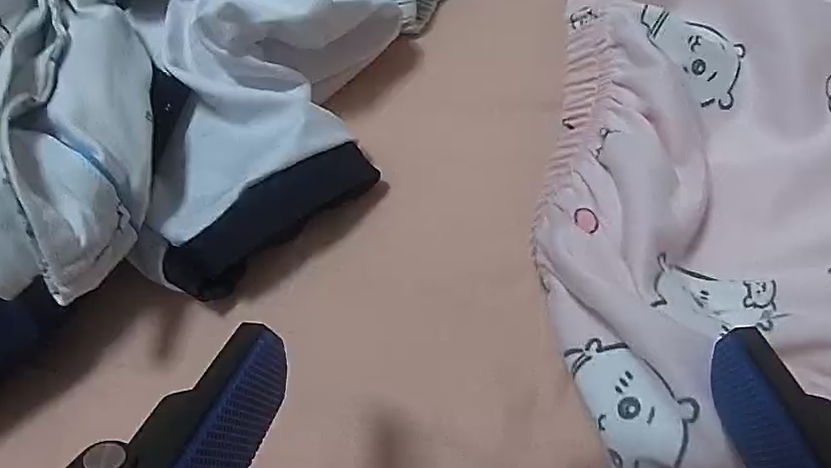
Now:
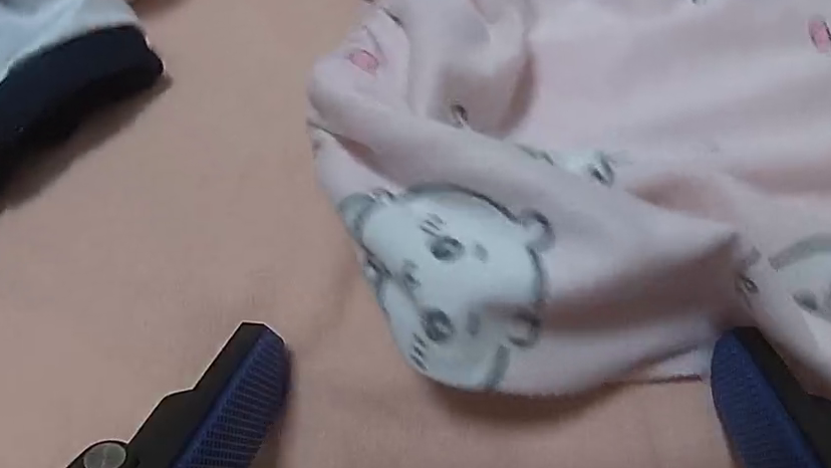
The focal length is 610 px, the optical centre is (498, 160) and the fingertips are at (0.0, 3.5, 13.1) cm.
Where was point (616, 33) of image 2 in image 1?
[777, 161]
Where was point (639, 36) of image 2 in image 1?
[795, 165]
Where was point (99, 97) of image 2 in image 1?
[325, 205]
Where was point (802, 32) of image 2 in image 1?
out of view
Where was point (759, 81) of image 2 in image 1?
out of view
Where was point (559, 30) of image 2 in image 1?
[729, 155]
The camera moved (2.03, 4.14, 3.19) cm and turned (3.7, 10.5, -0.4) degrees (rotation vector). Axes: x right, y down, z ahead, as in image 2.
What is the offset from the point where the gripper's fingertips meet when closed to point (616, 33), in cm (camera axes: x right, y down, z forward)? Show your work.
Match in image 1: (777, 161)
Lens distortion: noticeable, but triangulation still works here
Corrected for the turn = (777, 161) rotated by (-3.7, -10.5, 0.4) degrees = (651, 201)
Parallax in y = 201 - 33 = 168 px
Pixels from centre = 201 - 160 = 41 px
Depth = (focal length * move down - pixels from centre * move ahead) / parallax = (610 * 4.14 - 41 * 3.19) / 168 = (2525.4 - 130.79) / 168 = 2394.61 / 168 = 14.3 cm
Right of the camera = (x - centre x) * depth / focal length = (616 - 498) * 14.3 / 610 = 2.8 cm
Down from the camera = (y - centre y) * depth / focal length = (33 - 160) * 14.3 / 610 = -3.0 cm
Offset = (right, down, depth) - fingertips = (2.8, -3.0, 14.3) - (0.0, 3.5, 13.1) = (2.8, -6.5, 1.2) cm
Between the fingers? no
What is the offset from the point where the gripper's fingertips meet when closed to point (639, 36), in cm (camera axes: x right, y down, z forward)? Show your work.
Match in image 1: (795, 165)
Lens distortion: noticeable, but triangulation still works here
Corrected for the turn = (795, 165) rotated by (-3.7, -10.5, 0.4) degrees = (667, 204)
Parallax in y = 204 - 36 = 168 px
Pixels from centre = 204 - 160 = 44 px
Depth = (focal length * move down - pixels from centre * move ahead) / parallax = (610 * 4.14 - 44 * 3.19) / 168 = (2525.4 - 140.36) / 168 = 2385.04 / 168 = 14.2 cm
Right of the camera ~ 3.4 cm
Down from the camera ~ -3.0 cm
Offset = (right, down, depth) - fingertips = (3.4, -3.0, 14.2) - (0.0, 3.5, 13.1) = (3.4, -6.5, 1.1) cm
Between the fingers? no
